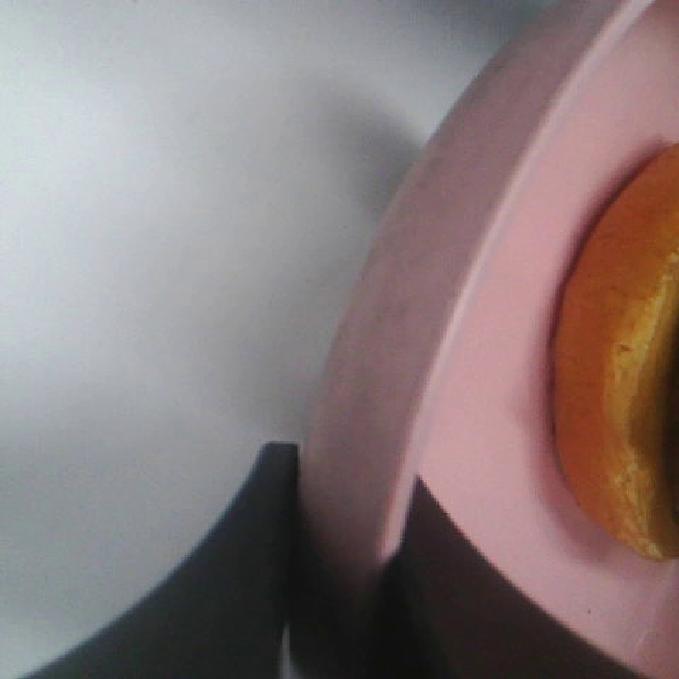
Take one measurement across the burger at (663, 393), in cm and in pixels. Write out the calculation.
Real size: about 8.9 cm
Edge pixels: (658, 559), (672, 146)
Apparent size = sqrt((672 - 658)^2 + (559 - 146)^2) = 413 px
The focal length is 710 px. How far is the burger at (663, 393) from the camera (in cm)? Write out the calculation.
Distance from the camera = focal length * real size / apparent size = 710 * 8.9 / 413 = 15.3 cm
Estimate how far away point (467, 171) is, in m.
0.089
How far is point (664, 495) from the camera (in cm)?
14.9
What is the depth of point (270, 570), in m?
0.077
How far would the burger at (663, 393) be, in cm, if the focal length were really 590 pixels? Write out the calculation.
Distance from the camera = focal length * real size / apparent size = 590 * 8.9 / 413 = 12.7 cm
